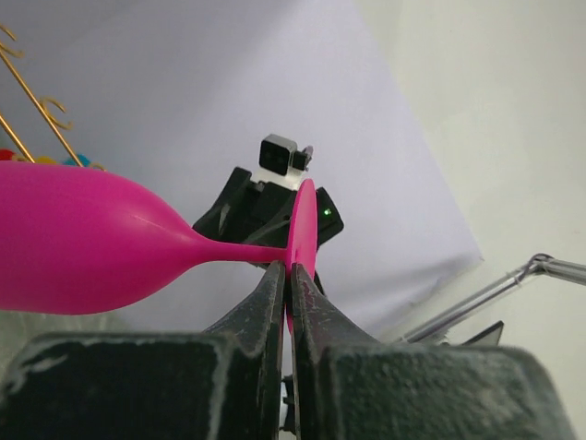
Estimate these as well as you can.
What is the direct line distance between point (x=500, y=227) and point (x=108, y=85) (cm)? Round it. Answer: 105cm
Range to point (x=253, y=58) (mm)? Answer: 849mm
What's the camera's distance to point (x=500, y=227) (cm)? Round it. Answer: 95cm
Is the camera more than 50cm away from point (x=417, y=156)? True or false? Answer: true
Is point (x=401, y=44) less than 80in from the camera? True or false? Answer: true
